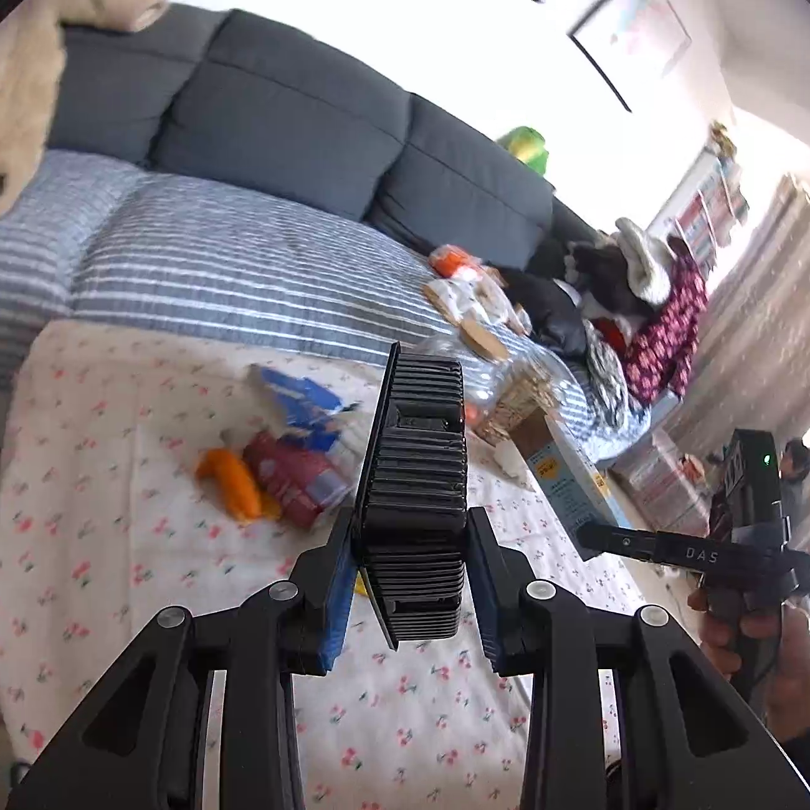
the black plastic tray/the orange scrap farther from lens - the orange scrap
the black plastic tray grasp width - 3.2 cm
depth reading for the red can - 28.3 cm
